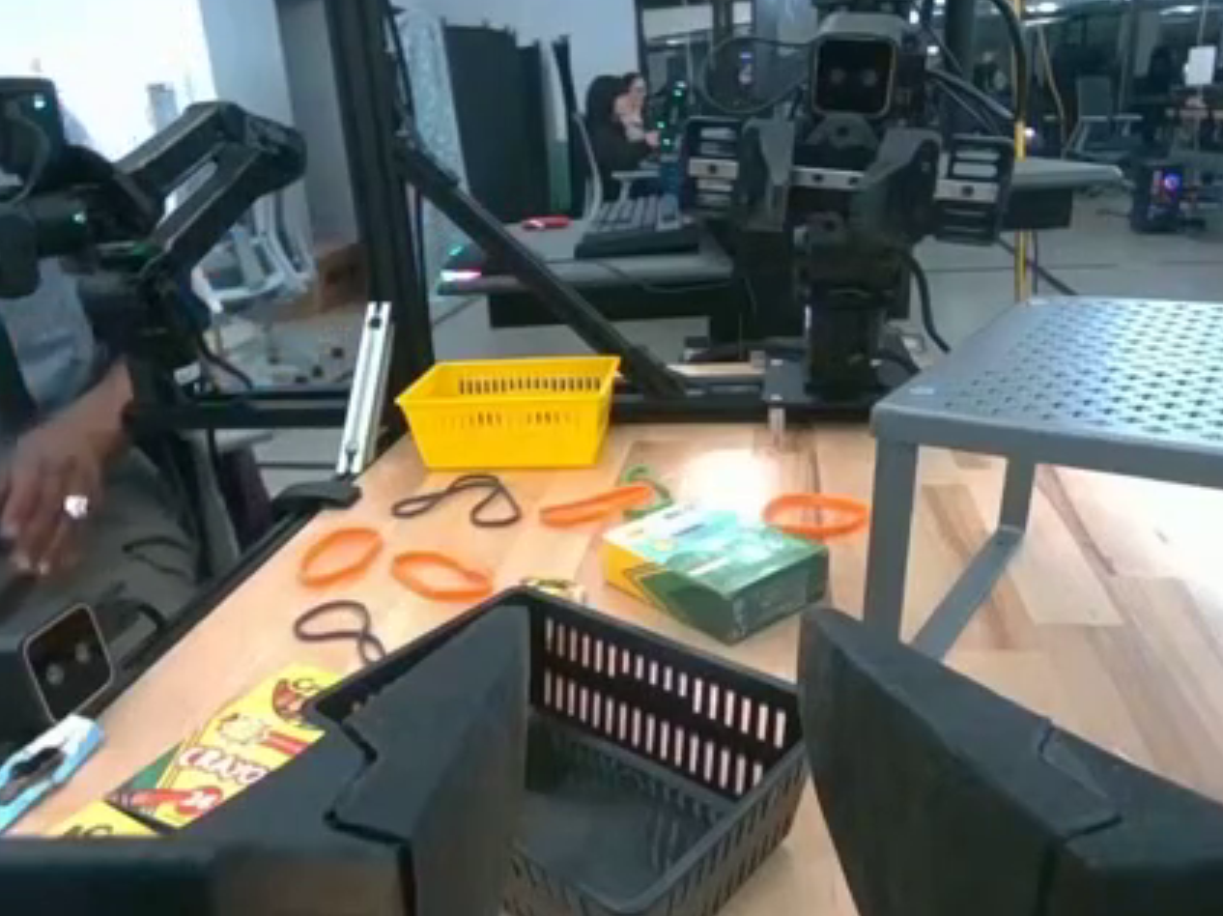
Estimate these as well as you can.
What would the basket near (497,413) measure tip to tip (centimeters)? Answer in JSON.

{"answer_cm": 14.8}

